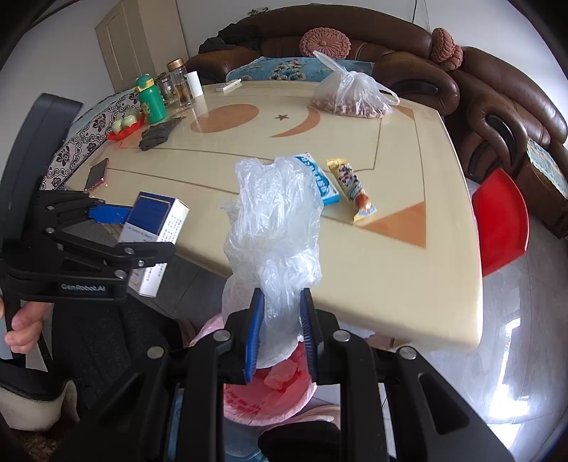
Tell me how far into the scene the green bottle at (x=151, y=99) sits, measured from the camera. Report lengths in metres. Just the number.
Answer:
0.576
Tell me how far into the scene the dark cloth at (x=158, y=133) sits, measured from the camera. Report lengths in metres. Just the number.
Answer:
0.510
What's the depth to the table at (x=409, y=285), in metres? Just the number.
Answer:
0.237
Which is further off, the yellow snack wrapper at (x=352, y=190) or the pink bag at (x=274, y=391)?
Answer:
pink bag
